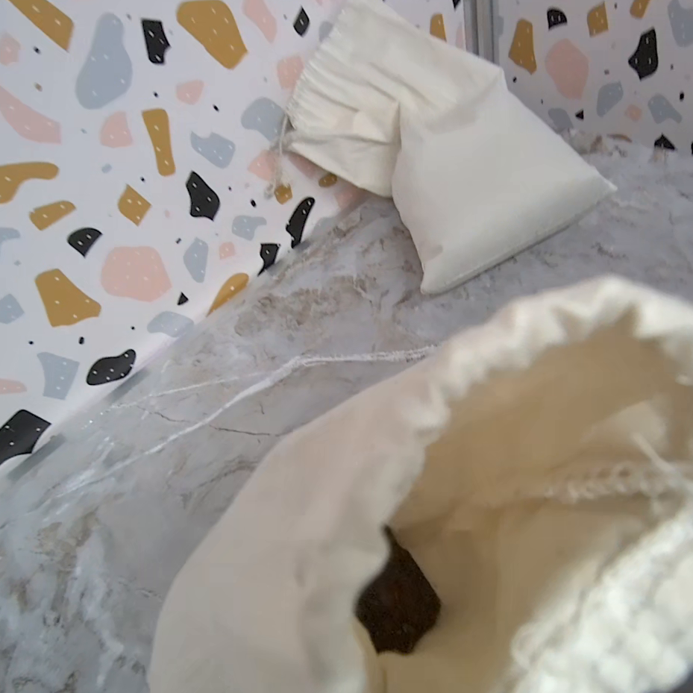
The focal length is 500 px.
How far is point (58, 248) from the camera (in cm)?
41.1
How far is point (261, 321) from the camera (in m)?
0.473
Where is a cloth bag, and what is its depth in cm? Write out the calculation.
Position in the image: (403, 112)
Opposite edges: (326, 39), (526, 247)
Size in pixels = sqrt((526 - 326)^2 + (247 - 39)^2) = 289 px
Real size: about 27.3 cm
Distance = focal length * real size / size in pixels = 500 * 27.3 / 289 = 47.2 cm
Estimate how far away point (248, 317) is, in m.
0.481
